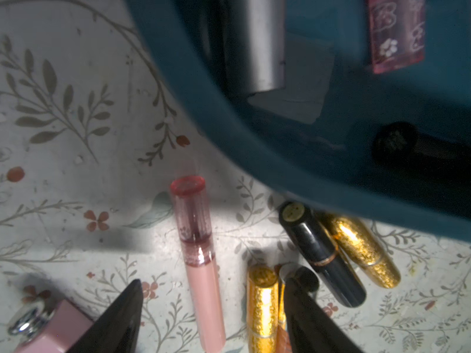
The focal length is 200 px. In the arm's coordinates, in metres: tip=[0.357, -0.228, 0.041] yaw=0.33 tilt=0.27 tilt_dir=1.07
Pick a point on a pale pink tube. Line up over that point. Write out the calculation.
Pale pink tube: at (189, 186)
Spot straight below the gripper: (208, 275)
Gap right in the image ≈ -0.008 m
Gap up in the image ≈ 0.044 m
Image right, in the arm's axes = (cos(yaw), sin(yaw)) = (cos(0.33), sin(0.33)) = (0.946, 0.324)
Image up, in the arm's axes = (-sin(yaw), cos(yaw)) = (-0.324, 0.946)
Move = gap right × image right + gap up × image up = -0.008 × (0.946, 0.324) + 0.044 × (-0.324, 0.946) = (-0.022, 0.039) m
Goal = tip + move = (0.357, -0.228) + (-0.022, 0.039) = (0.335, -0.189) m
Distance to move = √((-0.022)² + 0.039²) = 0.045 m
Lined up before the move (within 0.02 m)? 0.045 ≥ 0.02, so no
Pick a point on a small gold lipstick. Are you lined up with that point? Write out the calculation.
Small gold lipstick: at (356, 239)
Spot straight below the gripper: (208, 275)
Gap right in the image ≈ 0.082 m
Gap up in the image ≈ 0.012 m
Image right, in the arm's axes = (cos(yaw), sin(yaw)) = (cos(0.33), sin(0.33)) = (0.946, 0.324)
Image up, in the arm's axes = (-sin(yaw), cos(yaw)) = (-0.324, 0.946)
Move = gap right × image right + gap up × image up = 0.082 × (0.946, 0.324) + 0.012 × (-0.324, 0.946) = (0.074, 0.038) m
Goal = tip + move = (0.357, -0.228) + (0.074, 0.038) = (0.431, -0.190) m
Distance to move = √(0.074² + 0.038²) = 0.083 m
Lined up (within 0.02 m)? 0.083 ≥ 0.02, so no
